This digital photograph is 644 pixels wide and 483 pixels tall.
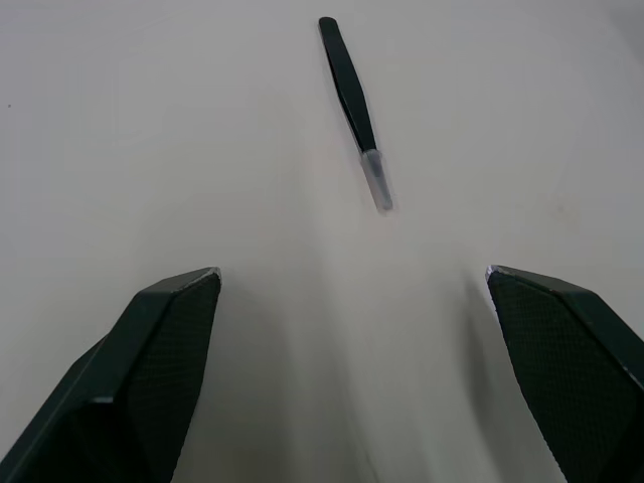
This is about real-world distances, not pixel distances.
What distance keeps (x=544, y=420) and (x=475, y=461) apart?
22mm

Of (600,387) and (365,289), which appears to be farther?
(365,289)

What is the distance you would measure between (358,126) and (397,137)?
0.58 inches

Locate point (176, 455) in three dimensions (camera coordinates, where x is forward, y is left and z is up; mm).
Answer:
(72, 26, -40)

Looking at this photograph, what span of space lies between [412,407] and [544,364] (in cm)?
3.2

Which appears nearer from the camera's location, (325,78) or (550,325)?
(550,325)

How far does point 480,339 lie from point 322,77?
4.07 inches

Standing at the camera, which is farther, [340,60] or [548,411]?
[340,60]

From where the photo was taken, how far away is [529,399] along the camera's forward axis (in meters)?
0.08

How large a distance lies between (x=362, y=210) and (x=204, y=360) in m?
0.06

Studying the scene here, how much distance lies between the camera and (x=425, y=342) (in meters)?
0.10

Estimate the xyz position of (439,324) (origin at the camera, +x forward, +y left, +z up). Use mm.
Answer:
(104, -31, -22)

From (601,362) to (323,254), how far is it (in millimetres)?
68

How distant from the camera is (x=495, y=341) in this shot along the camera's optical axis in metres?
0.10

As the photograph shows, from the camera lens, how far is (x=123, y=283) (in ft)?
0.33

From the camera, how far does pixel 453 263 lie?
0.11 m

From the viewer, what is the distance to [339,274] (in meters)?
0.11

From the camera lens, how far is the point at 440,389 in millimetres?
96

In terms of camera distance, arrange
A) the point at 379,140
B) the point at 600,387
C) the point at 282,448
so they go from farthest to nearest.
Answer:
the point at 379,140 → the point at 282,448 → the point at 600,387

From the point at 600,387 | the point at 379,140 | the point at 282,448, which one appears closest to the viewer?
the point at 600,387

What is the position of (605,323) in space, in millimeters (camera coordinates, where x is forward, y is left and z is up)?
(65, -48, -14)

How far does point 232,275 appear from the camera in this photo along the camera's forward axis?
10.5 centimetres

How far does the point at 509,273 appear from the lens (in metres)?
0.09
